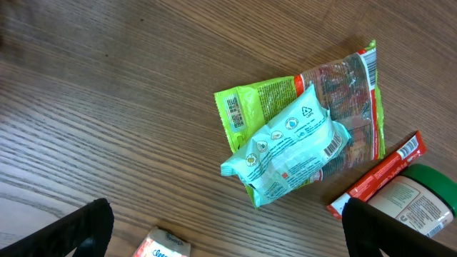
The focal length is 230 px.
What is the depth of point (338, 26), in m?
0.243
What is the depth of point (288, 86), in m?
0.233
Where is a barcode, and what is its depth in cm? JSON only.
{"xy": [410, 146], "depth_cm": 29.3}
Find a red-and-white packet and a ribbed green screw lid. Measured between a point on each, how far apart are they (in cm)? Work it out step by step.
Red-and-white packet: at (381, 174), depth ≈ 29.0 cm
Ribbed green screw lid: at (424, 174), depth ≈ 27.5 cm
Gap in the image plane ≈ 4.2 cm
Depth gap = 29.0 - 27.5 = 1.5 cm
Total distance = sqrt(gap in the image plane^2 + depth gap^2) = sqrt(4.2^2 + 1.5^2) = 4.5 cm
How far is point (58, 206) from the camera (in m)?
0.242
